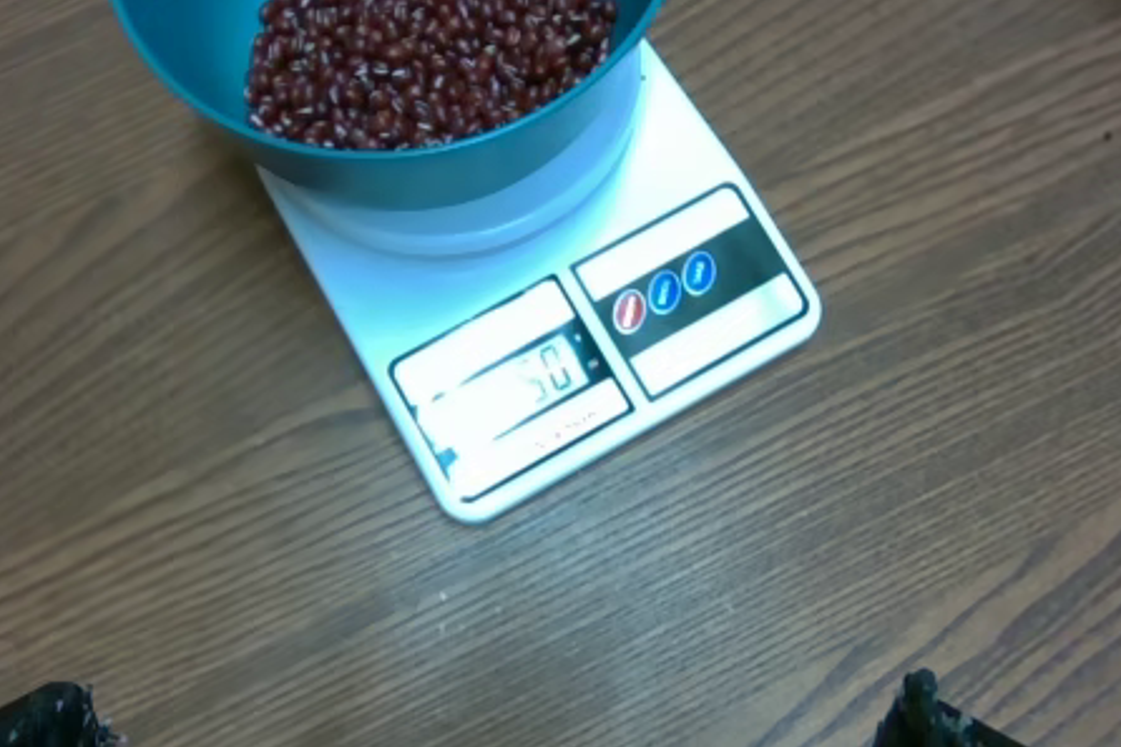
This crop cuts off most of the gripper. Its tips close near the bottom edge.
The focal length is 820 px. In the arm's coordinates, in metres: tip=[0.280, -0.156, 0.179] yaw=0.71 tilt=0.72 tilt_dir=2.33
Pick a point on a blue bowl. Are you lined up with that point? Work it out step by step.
Blue bowl: at (189, 26)
Going straight down, the gripper lands at: (512, 690)
Error right in the picture: about -0.102 m
Error up in the picture: about 0.201 m
Picture right, in the arm's axes = (cos(yaw), sin(yaw)) = (cos(0.71), sin(0.71)) = (0.758, 0.652)
Picture up, in the arm's axes = (-sin(yaw), cos(yaw)) = (-0.652, 0.758)
Move = error right * picture right + error up * picture up = -0.102 * (0.758, 0.652) + 0.201 * (-0.652, 0.758) = (-0.208, 0.086) m
Target = tip + move = (0.280, -0.156) + (-0.208, 0.086) = (0.072, -0.070) m
Length of the move = sqrt((-0.208)^2 + 0.086^2) = 0.225 m
Lined up (within 0.02 m)? 0.225 >= 0.02, so no
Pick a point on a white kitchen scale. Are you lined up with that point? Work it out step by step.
White kitchen scale: at (559, 305)
Going straight down, the gripper lands at: (512, 690)
Error right in the picture: about 0.016 m
Error up in the picture: about 0.129 m
Picture right, in the arm's axes = (cos(yaw), sin(yaw)) = (cos(0.71), sin(0.71)) = (0.758, 0.652)
Picture up, in the arm's axes = (-sin(yaw), cos(yaw)) = (-0.652, 0.758)
Move = error right * picture right + error up * picture up = 0.016 * (0.758, 0.652) + 0.129 * (-0.652, 0.758) = (-0.072, 0.108) m
Target = tip + move = (0.280, -0.156) + (-0.072, 0.108) = (0.208, -0.048) m
Length of the move = sqrt((-0.072)^2 + 0.108^2) = 0.130 m
Lined up (within 0.02 m)? 0.130 >= 0.02, so no
